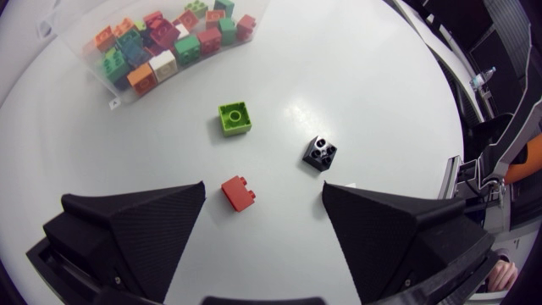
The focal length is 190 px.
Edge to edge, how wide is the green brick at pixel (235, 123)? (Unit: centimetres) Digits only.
3.2
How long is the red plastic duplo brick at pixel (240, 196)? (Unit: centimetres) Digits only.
3.1
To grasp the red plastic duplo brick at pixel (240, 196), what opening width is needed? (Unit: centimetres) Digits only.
2.0
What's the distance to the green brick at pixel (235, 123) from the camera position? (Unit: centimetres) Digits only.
21.5
